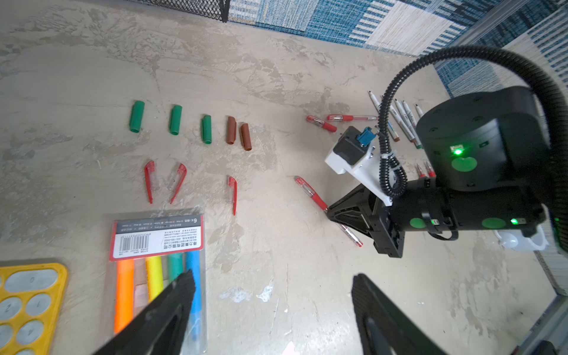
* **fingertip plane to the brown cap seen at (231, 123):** 0.25 m.
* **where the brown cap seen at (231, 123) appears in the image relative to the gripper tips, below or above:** Above.
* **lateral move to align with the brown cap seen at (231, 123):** Left by 0.07 m.
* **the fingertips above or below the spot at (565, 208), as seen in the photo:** Below.
